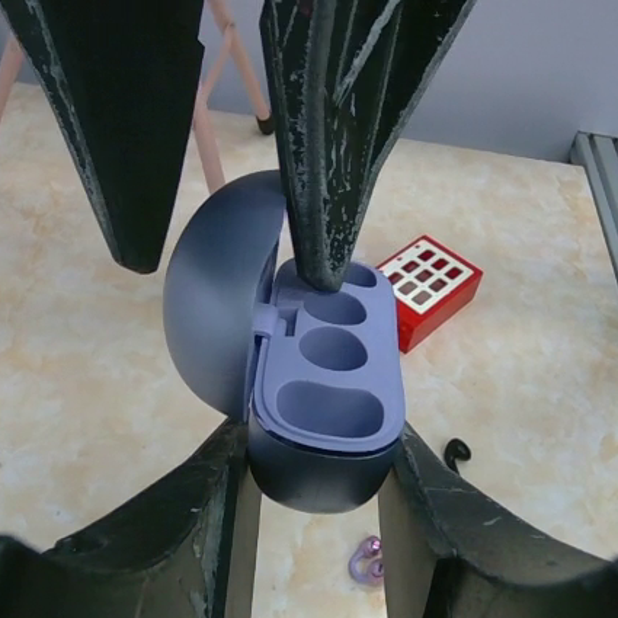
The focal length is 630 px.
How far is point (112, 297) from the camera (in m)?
0.510
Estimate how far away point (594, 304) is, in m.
0.559
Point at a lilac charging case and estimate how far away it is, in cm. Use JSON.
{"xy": [282, 349], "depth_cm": 11.5}
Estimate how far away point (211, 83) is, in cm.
70.2
